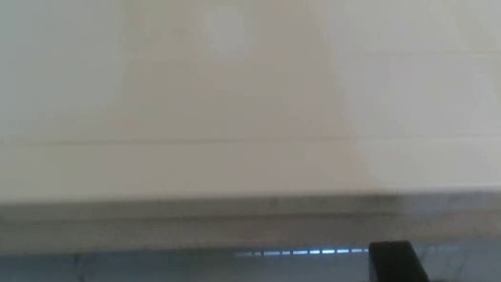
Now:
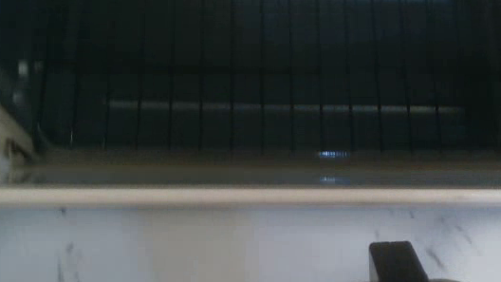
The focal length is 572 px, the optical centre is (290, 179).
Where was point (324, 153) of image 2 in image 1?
out of view
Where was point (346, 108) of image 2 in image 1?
[347, 251]
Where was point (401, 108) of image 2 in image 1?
hidden
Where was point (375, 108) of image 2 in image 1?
hidden
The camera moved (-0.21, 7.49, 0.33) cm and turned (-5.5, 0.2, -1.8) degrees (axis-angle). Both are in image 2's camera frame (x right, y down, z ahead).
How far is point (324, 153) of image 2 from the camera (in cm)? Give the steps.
Match in image 1: out of view, so can't triangulate
Depth by eye ≈ 46.6 cm
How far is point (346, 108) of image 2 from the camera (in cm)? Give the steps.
Match in image 1: (347, 251)
Lens distortion: small
With the camera's turn undone = (347, 251) rotated by (5.5, -0.2, 1.8) degrees = (343, 197)
Parallax in y = 197 − 108 = 89 px
Pixels from centre = 197 − 179 = 18 px
Depth = (focal length × move down − pixels from centre × move ahead) / parallax = (572 × 7.49 − 18 × 0.33) / 89 = (4284.28 − 5.94) / 89 = 4278.34 / 89 = 48.1 cm
